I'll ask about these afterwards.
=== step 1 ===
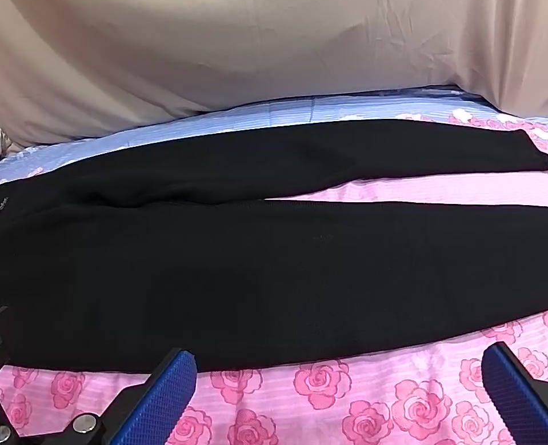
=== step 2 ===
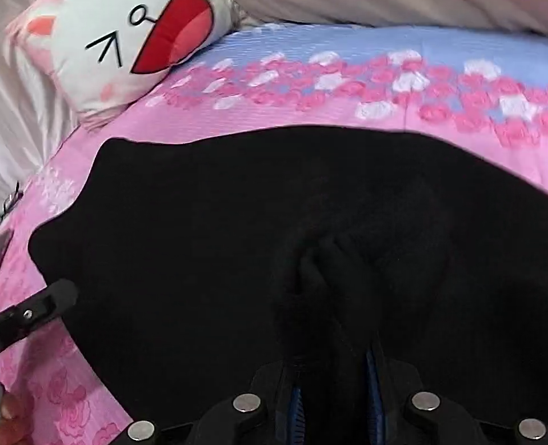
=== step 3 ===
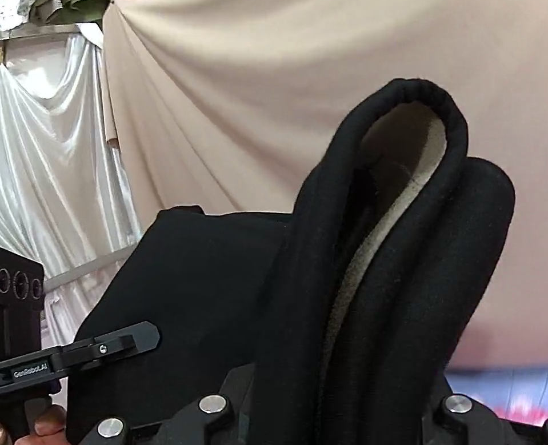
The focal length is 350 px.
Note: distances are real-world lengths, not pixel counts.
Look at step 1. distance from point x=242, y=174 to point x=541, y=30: 54.3 cm
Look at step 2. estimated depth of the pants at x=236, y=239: 22.9 cm
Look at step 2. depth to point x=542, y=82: 24.4 cm
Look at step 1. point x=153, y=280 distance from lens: 28.8 cm
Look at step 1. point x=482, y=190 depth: 36.1 cm
